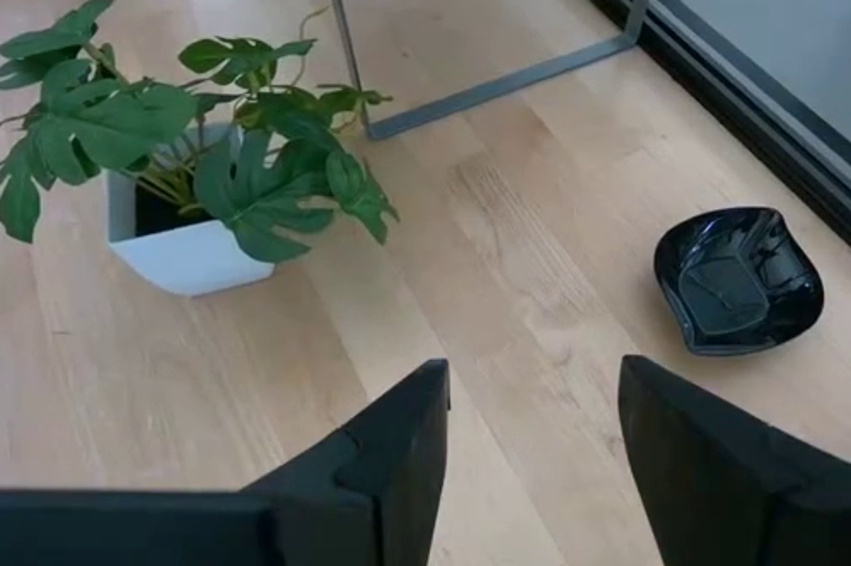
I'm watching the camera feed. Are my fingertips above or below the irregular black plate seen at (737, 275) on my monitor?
below

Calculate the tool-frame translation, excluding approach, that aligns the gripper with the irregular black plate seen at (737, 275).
right by 5.3 inches and down by 1.8 inches

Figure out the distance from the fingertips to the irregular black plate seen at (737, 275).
9.4 inches

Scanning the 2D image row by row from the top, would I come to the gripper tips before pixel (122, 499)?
yes

